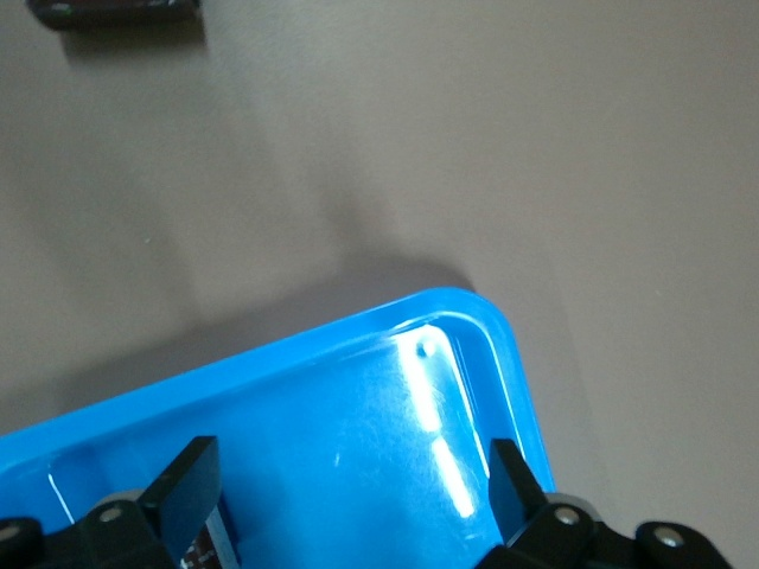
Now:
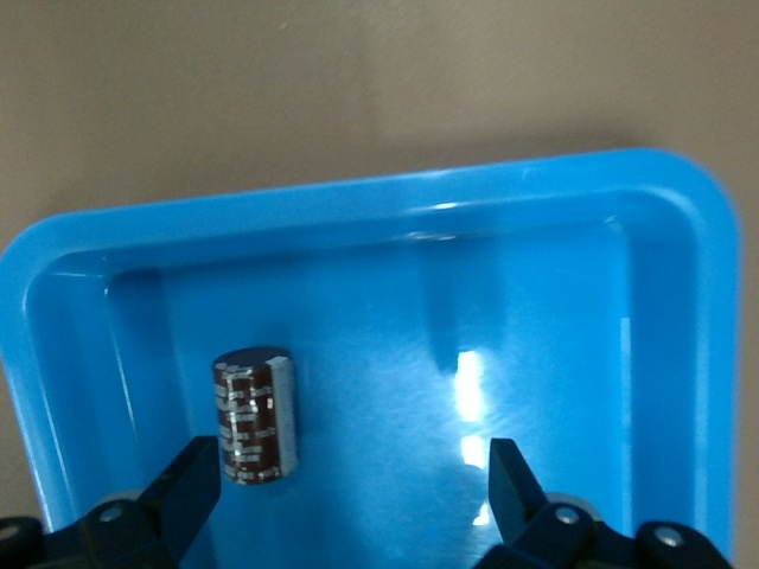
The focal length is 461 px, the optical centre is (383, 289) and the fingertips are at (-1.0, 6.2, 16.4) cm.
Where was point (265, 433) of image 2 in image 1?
[205, 556]
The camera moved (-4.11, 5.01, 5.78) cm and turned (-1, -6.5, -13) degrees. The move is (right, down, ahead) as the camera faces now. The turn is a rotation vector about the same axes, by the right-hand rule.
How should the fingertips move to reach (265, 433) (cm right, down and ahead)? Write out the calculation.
In image 1: (205, 556)
Lens distortion: small
With the camera's turn undone = (205, 556) rotated by (1, 6.5, 13) degrees = (213, 496)
Shift in y = 496 − 433 = 63 px
Pixels from centre = 496 − 289 = 207 px
Depth = (focal length × move down − pixels from centre × move ahead) ÷ shift = (461 × 5.01 − 207 × 5.78) ÷ 63 = (2309.61 − 1196.46) ÷ 63 = 1113.15 ÷ 63 = 17.7 cm
Right of the camera = (x − centre x) × depth ÷ focal length = (265 − 383) × 17.7 ÷ 461 = -4.5 cm
Down from the camera = (y − centre y) × depth ÷ focal length = (433 − 289) × 17.7 ÷ 461 = 5.5 cm
From the fingertips = (right, down, depth) − fingertips = (-4.5, 5.5, 17.7) − (-1.0, 6.2, 16.4) = (-3.5, -0.7, 1.3) cm
Between the fingers? maybe
